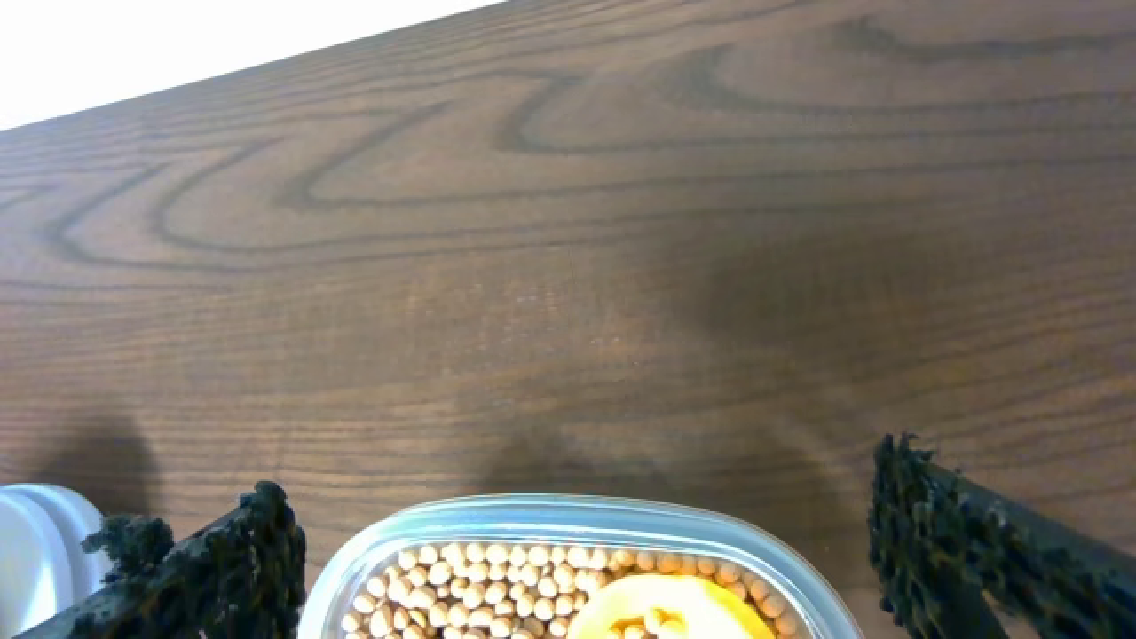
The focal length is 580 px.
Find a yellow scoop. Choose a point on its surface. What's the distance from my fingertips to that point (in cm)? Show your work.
Where the fingertips would meet: pixel (561, 527), depth ~ 9.5 cm
Yellow scoop: pixel (684, 597), depth ~ 16.2 cm
Ahead = object depth - fingertip depth = 16.2 - 9.5 = 6.7 cm
Right of the fingertips ~ 3.5 cm
Down from the fingertips ~ 4.5 cm
Distance = sqrt(ahead**2 + right**2 + down**2) = sqrt(6.7**2 + 3.5**2 + 4.5**2) = 8.8 cm
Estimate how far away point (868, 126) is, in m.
0.25
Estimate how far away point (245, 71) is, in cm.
38.1
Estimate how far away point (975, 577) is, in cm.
7.1
